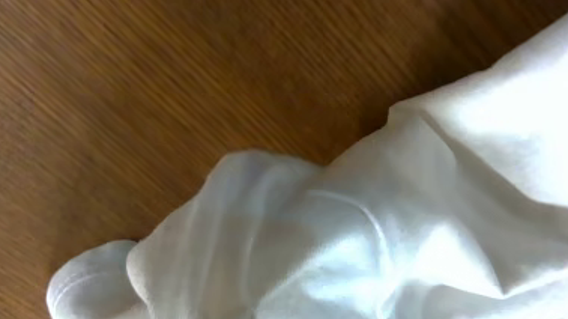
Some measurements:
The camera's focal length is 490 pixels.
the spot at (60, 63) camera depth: 14.9cm
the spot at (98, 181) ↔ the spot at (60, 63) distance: 4.1cm
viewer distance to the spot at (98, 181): 16.4cm
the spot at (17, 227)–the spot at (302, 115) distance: 10.9cm
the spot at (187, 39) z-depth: 15.3cm
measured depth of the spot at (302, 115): 16.6cm
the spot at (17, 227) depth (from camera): 16.5cm
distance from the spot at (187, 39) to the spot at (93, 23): 2.9cm
